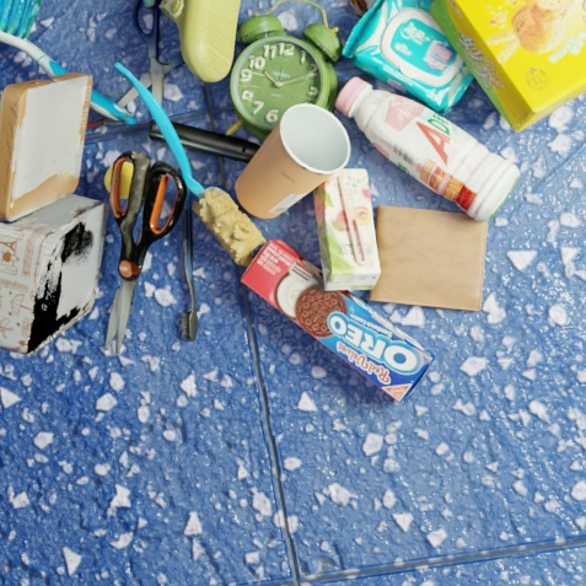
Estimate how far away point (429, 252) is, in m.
1.150
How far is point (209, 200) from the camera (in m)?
1.157
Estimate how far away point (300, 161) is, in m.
1.102
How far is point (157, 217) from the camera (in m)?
1.173
